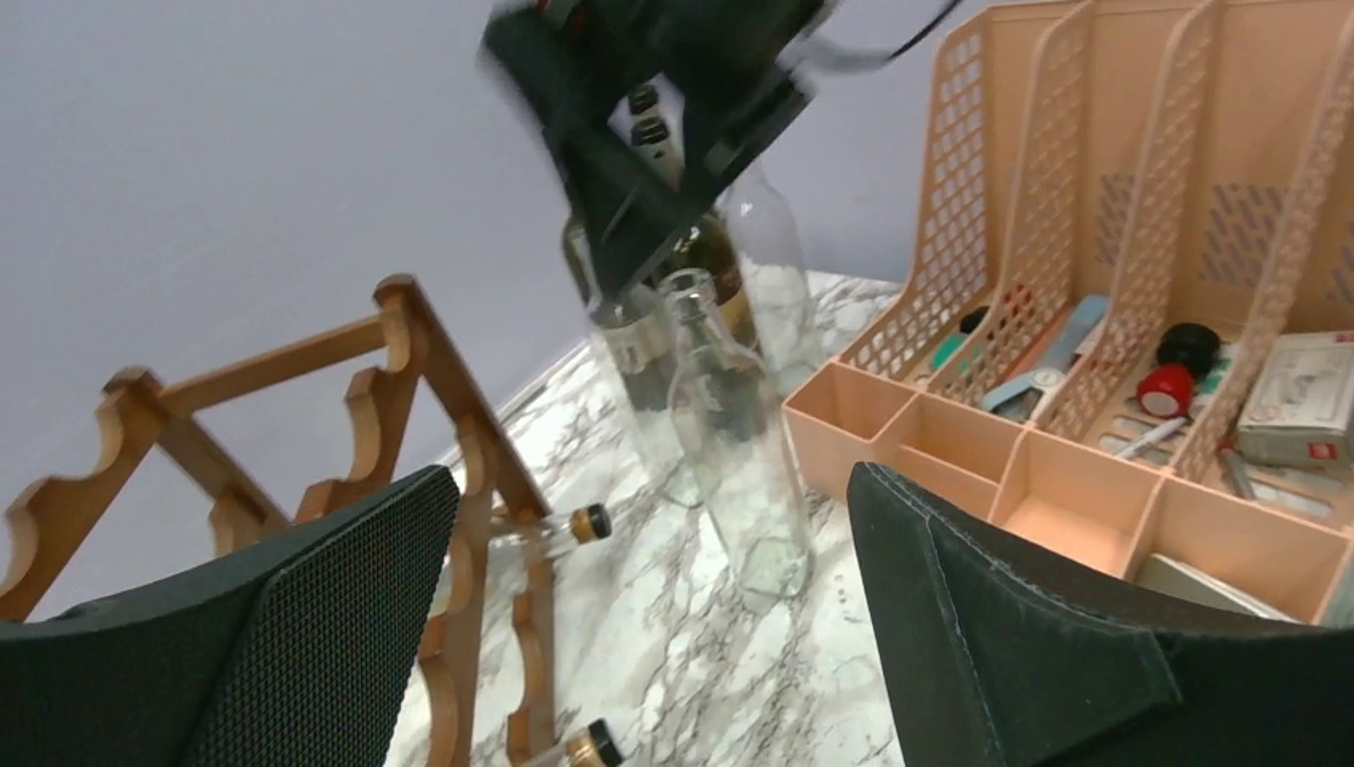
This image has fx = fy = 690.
Query: The rack at 142,414 sits toward which compass direction, west or east, if this photo was taken with the camera level and looking south?
Result: east
Query: Would swinging the camera left bring the rack at 142,414 closer to the middle of the image?
Result: yes
